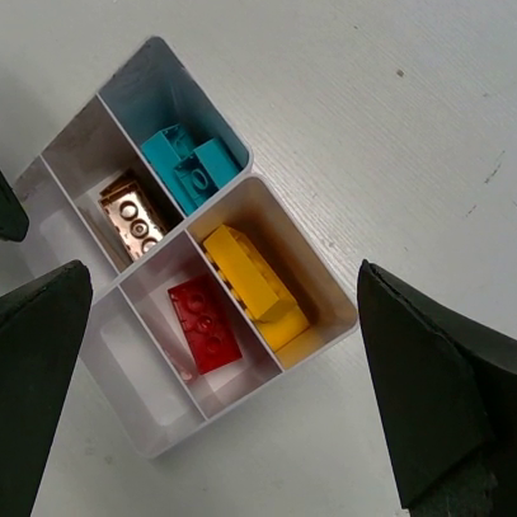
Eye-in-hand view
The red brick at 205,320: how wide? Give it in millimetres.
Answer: 31
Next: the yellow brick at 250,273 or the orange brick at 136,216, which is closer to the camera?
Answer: yellow brick
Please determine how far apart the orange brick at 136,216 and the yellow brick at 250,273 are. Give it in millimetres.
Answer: 110
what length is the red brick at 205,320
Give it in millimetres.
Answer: 64
